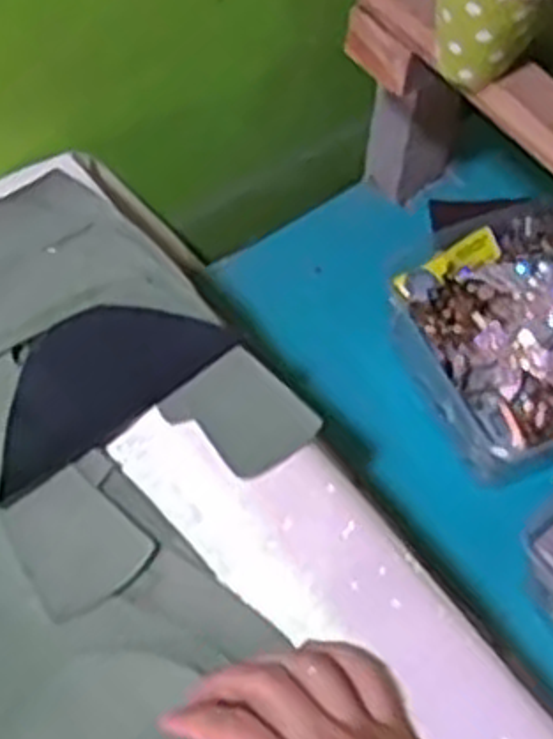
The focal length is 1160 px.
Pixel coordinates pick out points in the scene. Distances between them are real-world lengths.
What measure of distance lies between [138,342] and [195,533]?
0.103 metres

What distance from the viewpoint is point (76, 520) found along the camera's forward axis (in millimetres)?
564

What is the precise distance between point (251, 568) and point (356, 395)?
229mm

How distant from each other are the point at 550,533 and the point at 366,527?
145mm

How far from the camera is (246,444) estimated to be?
583mm

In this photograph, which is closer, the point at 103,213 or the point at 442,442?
the point at 103,213

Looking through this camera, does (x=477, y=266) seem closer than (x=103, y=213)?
No

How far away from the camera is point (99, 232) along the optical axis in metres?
0.636

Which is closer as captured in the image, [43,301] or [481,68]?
[481,68]

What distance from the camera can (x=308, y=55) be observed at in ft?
2.564

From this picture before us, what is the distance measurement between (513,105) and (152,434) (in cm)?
24.7

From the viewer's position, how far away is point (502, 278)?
736 mm

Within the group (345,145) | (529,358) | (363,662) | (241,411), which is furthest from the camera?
(345,145)

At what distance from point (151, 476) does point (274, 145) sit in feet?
1.085

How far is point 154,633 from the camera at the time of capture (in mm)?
549

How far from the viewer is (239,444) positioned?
1.913 ft

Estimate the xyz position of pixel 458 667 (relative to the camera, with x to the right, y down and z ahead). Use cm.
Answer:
(8.2, 13.3, 54.1)

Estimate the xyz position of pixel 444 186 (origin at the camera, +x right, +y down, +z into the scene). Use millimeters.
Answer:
(129, -140, 881)

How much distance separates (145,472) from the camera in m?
0.586

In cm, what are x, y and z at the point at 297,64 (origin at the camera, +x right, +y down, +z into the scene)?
(1.4, -21.0, 78.5)

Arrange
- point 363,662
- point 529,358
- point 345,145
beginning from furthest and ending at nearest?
point 345,145 → point 529,358 → point 363,662

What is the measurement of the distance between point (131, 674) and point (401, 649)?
0.395ft

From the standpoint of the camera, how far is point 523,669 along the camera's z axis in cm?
68.1
